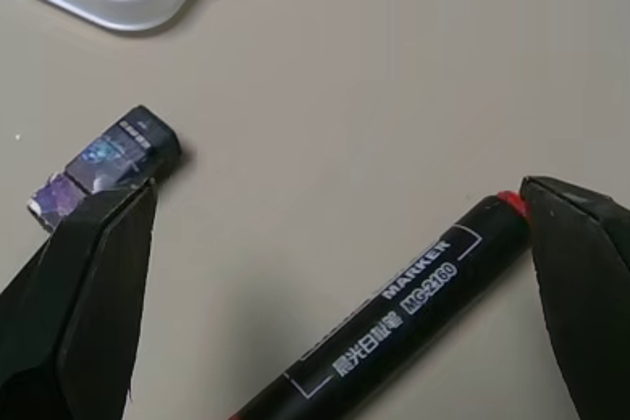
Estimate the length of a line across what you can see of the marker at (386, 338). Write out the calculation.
Actual span ≈ 1.7 cm
Edges: (360, 308), (407, 362)
Span in the image = √((407 - 360)² + (362 - 308)²) = 72 px
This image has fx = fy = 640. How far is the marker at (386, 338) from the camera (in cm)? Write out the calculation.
Depth = focal length × actual span / span in the image = 640 × 1.7 / 72 = 15.1 cm
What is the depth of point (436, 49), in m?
0.209
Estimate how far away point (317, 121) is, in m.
0.197
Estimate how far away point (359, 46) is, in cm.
21.0
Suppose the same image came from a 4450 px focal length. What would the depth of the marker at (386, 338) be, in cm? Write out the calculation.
Depth = focal length × actual span / span in the image = 4450 × 1.7 / 72 = 105.1 cm
